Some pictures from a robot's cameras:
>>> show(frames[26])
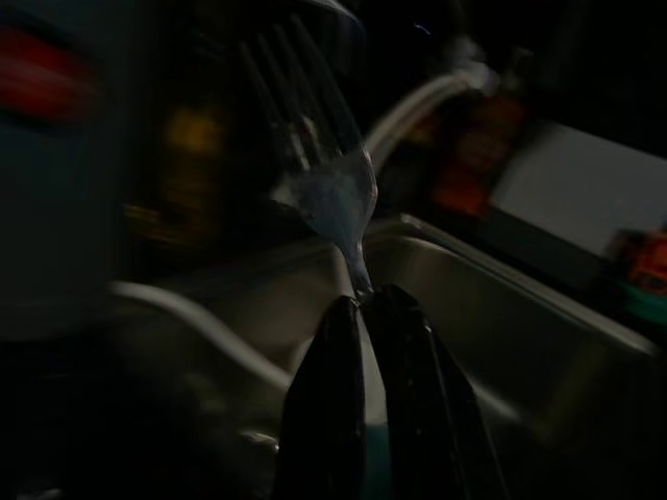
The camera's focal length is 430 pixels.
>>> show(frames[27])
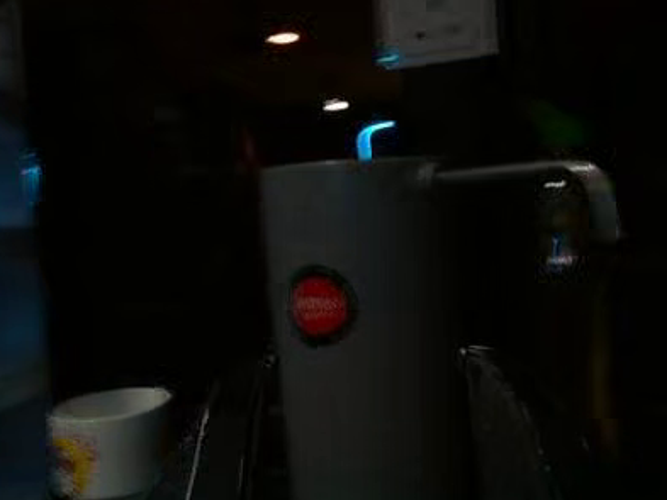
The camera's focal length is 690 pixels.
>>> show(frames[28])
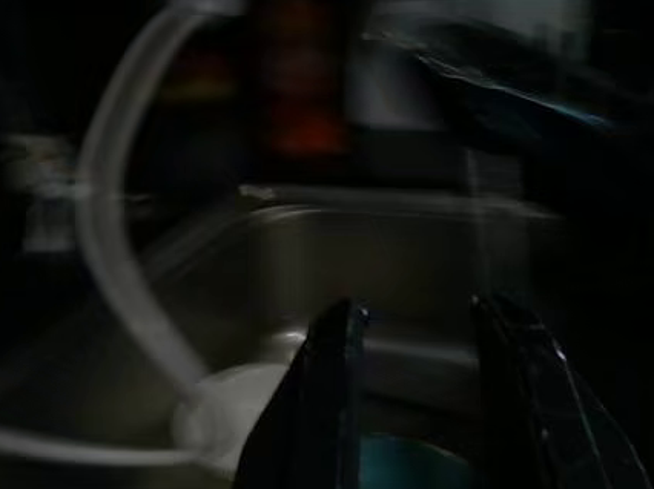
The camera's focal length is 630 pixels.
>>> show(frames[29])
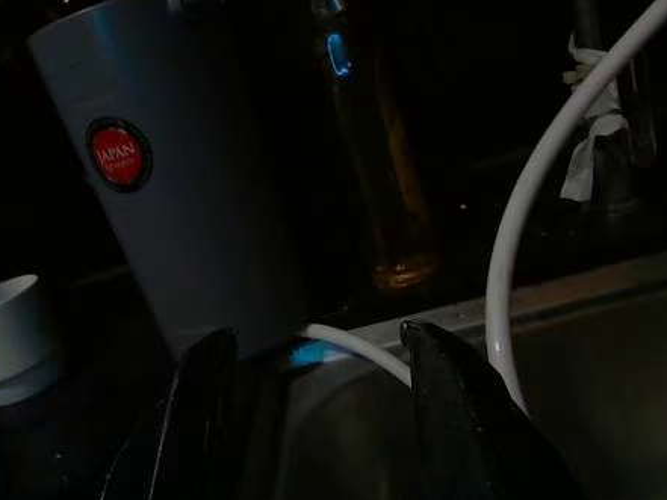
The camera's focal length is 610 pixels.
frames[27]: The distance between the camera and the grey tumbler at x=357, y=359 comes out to 39.7 centimetres.
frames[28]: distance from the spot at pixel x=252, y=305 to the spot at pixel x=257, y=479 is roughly 61.1 centimetres
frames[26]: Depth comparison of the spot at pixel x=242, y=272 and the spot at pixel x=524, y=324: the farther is the spot at pixel x=524, y=324.
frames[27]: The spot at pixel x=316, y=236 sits 39.6 centimetres from the camera.
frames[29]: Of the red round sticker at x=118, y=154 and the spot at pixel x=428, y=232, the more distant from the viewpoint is the spot at pixel x=428, y=232.
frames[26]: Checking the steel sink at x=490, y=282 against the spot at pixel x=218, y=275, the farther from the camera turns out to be the steel sink at x=490, y=282.
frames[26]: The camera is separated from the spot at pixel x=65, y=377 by 22.4 centimetres.
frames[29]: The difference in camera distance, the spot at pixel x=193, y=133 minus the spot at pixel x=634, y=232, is -7.6 centimetres.
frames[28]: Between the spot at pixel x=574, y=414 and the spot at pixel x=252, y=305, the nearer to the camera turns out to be the spot at pixel x=574, y=414.
